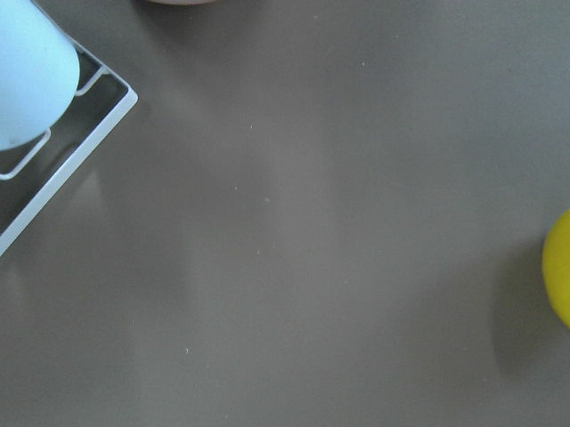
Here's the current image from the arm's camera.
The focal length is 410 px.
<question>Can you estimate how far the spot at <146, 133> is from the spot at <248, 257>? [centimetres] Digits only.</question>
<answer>11.3</answer>
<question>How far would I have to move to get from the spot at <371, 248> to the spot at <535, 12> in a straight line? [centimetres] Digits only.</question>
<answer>21.5</answer>
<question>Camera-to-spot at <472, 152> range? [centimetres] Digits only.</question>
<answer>29.1</answer>
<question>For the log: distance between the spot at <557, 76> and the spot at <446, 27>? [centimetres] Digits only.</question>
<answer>8.7</answer>
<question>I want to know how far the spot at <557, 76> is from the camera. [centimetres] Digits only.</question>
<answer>29.8</answer>
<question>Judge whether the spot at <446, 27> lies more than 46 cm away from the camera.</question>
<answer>No.</answer>
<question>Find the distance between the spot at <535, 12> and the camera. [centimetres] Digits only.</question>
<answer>30.4</answer>
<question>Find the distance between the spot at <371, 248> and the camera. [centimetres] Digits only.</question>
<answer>28.2</answer>
